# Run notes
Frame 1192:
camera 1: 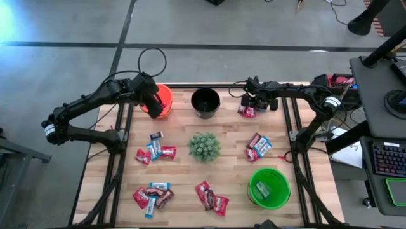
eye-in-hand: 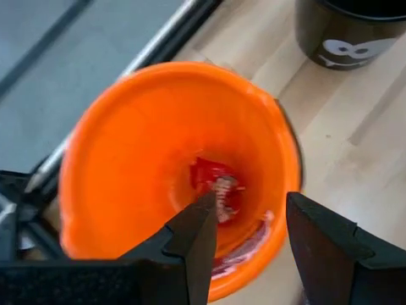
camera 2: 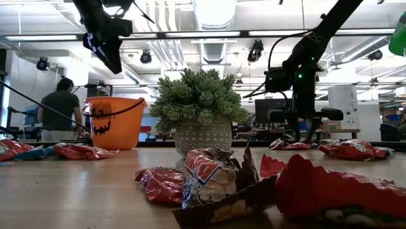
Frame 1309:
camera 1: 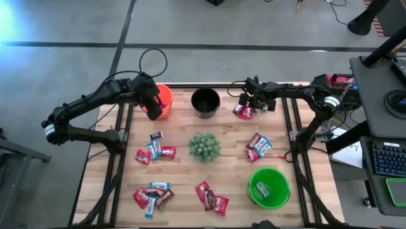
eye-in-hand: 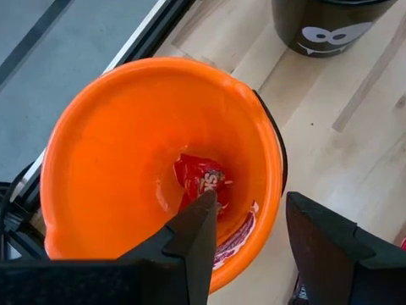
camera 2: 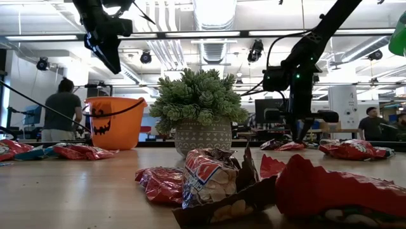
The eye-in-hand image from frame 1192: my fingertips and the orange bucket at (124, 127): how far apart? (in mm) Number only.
159
